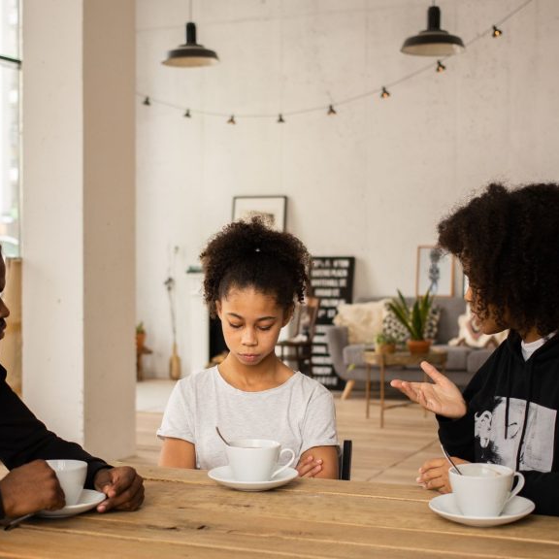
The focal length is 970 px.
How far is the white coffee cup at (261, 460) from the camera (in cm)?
154.2
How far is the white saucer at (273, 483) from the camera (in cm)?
155.3
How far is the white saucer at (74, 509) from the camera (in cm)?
138.7
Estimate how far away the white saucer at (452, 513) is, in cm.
134.8
